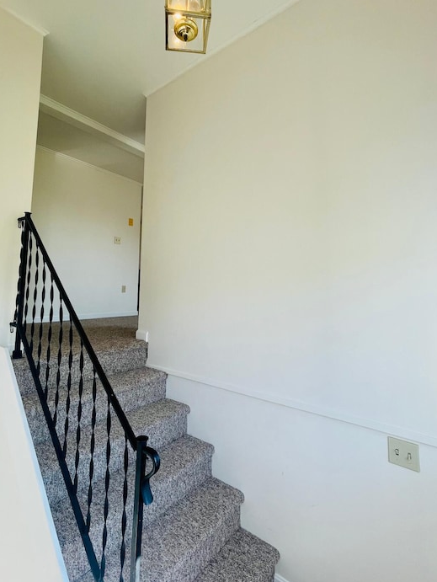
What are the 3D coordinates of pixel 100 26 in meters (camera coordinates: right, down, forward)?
(-0.85, -1.91, 2.04)

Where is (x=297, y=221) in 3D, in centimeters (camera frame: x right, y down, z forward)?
(47, -42, 184)

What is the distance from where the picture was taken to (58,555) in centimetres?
127

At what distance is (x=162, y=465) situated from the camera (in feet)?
6.72

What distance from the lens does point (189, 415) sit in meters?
2.42

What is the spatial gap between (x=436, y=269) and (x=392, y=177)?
0.49 meters

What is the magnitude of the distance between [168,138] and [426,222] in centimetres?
209

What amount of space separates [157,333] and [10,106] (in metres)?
1.99

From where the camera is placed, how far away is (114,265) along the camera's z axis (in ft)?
16.1

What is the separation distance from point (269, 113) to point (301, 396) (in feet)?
5.79

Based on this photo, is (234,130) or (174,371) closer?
(234,130)

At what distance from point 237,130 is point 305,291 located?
1236mm

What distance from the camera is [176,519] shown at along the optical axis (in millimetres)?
1882

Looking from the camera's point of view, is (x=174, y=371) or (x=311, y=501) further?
(x=174, y=371)

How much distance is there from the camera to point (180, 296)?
8.14 ft

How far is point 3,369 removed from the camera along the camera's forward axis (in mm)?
1849

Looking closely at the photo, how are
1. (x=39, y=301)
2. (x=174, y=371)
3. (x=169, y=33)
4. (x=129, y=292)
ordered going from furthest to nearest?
1. (x=129, y=292)
2. (x=39, y=301)
3. (x=174, y=371)
4. (x=169, y=33)

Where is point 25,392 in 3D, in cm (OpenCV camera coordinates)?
(-123, 64, 199)

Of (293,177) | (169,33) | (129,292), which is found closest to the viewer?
(169,33)

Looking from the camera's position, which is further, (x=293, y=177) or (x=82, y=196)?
(x=82, y=196)

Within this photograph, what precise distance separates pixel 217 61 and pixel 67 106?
1768 millimetres

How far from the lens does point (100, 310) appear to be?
475 cm

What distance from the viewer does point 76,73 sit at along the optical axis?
2528 millimetres
